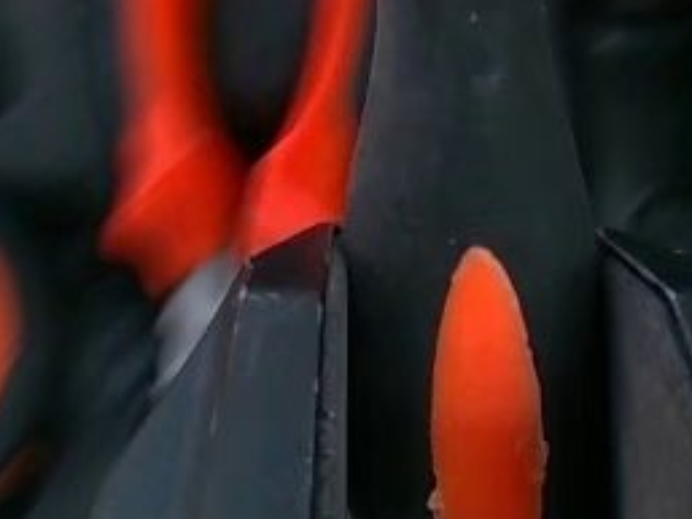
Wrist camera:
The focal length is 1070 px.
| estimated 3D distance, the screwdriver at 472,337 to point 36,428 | 100 mm. |
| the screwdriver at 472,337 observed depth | 86 mm. |
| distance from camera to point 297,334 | 77 mm. |
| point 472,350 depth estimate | 86 mm. |
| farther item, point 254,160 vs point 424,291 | Point 254,160. |
